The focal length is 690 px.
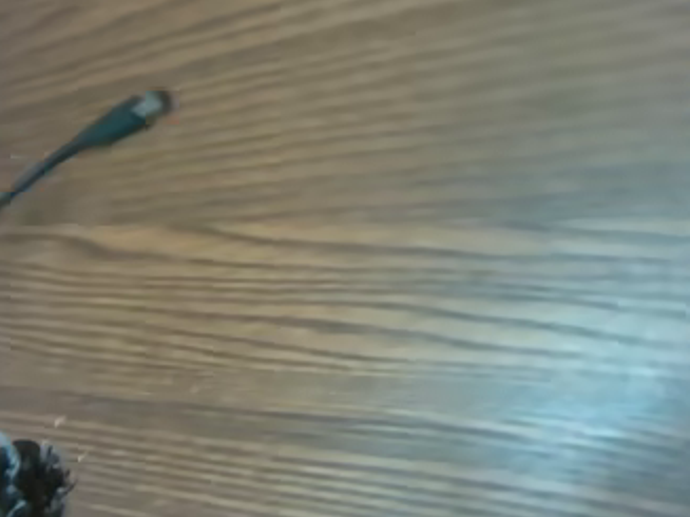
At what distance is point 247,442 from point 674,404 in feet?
0.493

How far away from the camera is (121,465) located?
278mm

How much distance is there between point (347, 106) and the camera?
0.285 metres

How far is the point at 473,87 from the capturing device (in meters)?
0.266

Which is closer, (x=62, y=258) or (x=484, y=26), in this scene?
(x=484, y=26)

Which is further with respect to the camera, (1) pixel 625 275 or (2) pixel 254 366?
(2) pixel 254 366

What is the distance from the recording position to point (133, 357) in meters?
0.290

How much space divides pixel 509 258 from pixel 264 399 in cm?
10.5

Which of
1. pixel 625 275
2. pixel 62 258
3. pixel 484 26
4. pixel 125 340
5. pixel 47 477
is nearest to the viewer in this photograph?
pixel 47 477

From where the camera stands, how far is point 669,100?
236mm

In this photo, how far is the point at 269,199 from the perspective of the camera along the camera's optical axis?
28.7 cm

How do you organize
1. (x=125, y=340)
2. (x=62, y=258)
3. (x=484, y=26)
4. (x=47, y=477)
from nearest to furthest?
1. (x=47, y=477)
2. (x=484, y=26)
3. (x=125, y=340)
4. (x=62, y=258)

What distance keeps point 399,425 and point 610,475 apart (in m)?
0.072

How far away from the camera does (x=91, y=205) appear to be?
0.321 m

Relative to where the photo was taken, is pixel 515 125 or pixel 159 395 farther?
pixel 159 395

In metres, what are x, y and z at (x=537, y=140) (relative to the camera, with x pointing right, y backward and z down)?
(0.072, -0.250, -0.044)

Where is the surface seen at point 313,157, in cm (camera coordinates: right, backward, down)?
(-1.2, -28.5, -4.2)

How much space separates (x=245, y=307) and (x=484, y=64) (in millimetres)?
135

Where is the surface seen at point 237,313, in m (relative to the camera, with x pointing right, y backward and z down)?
(-0.042, -0.278, 0.021)

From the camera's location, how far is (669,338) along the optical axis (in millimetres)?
215

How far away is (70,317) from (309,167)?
0.402 feet

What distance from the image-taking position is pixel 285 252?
27.7cm

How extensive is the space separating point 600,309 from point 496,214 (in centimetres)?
5.1
